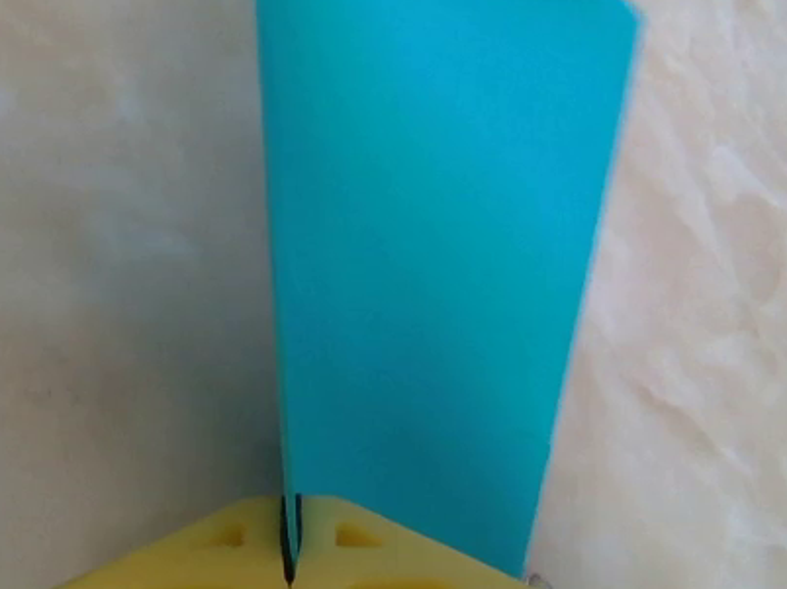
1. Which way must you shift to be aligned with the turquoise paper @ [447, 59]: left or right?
Right, as far as I can tell.
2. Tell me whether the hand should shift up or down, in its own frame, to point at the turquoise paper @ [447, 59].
It's up in the gripper's frame.
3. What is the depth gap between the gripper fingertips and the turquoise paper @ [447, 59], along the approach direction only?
71 millimeters forward.
